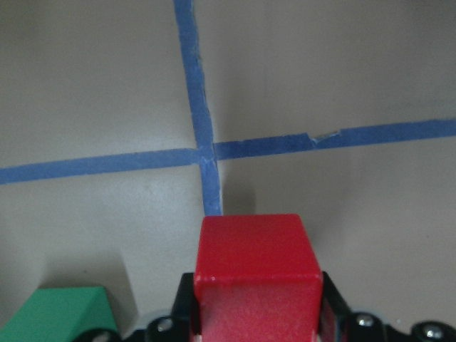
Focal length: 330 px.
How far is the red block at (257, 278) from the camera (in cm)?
12.2
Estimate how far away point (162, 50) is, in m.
0.161
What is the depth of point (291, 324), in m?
0.128
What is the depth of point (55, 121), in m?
0.177
